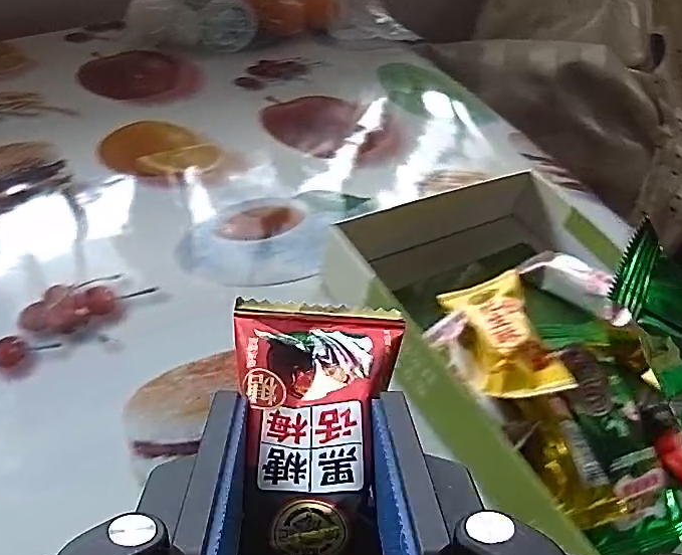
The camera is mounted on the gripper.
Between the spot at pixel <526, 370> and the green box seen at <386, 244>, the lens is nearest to the spot at pixel <526, 370>.
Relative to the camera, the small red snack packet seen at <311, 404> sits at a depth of 12.0 cm.
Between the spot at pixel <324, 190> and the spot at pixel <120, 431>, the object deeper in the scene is the spot at pixel <324, 190>.
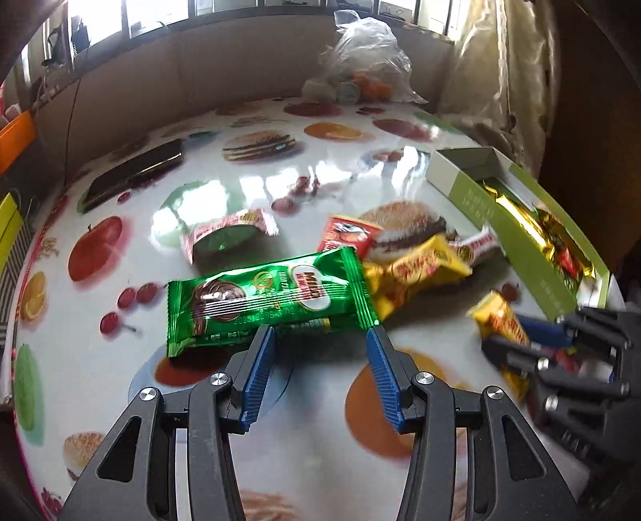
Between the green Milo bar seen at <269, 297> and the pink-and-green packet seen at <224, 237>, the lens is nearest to the green Milo bar.
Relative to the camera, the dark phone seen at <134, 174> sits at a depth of 23.0 cm.
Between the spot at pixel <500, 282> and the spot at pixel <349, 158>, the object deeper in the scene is the spot at pixel <349, 158>.
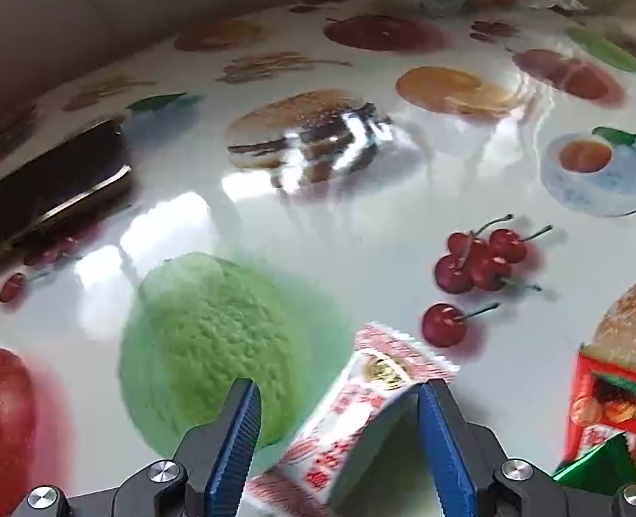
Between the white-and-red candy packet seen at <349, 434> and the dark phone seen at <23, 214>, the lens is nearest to the white-and-red candy packet.
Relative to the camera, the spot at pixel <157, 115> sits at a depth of 25.2 cm.
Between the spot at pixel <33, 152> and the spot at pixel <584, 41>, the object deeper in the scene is the spot at pixel <584, 41>.
